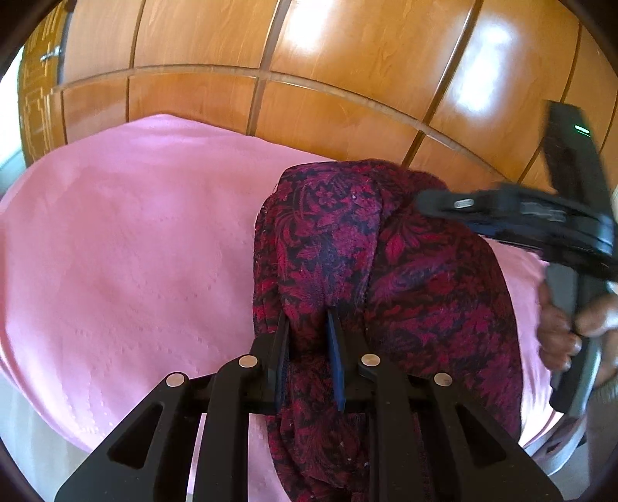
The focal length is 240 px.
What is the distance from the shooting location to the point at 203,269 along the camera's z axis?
207mm

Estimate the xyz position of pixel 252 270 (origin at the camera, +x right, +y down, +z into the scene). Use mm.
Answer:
(-55, 14, 226)

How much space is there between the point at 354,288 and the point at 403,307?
0.030m

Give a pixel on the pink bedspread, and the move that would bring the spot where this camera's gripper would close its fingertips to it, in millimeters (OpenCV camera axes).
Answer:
(127, 247), offset (-188, -43, 63)

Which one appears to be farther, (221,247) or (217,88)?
(217,88)

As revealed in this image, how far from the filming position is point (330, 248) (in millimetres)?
129

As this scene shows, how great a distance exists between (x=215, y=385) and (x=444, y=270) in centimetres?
12.8

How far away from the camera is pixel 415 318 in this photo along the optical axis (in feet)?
0.384

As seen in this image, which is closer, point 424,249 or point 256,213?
point 424,249

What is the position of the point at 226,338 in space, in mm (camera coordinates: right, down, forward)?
(-66, 66, 174)

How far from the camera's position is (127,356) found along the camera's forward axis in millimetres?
133

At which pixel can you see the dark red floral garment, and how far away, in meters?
(406, 278), 0.126 meters

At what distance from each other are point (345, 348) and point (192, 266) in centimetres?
17.3

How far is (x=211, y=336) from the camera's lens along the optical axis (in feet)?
0.558

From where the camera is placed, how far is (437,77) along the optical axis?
0.382 m

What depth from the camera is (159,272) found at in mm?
190

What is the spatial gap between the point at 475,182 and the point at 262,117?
641mm

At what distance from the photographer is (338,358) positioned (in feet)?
0.277

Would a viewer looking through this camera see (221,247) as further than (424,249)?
Yes
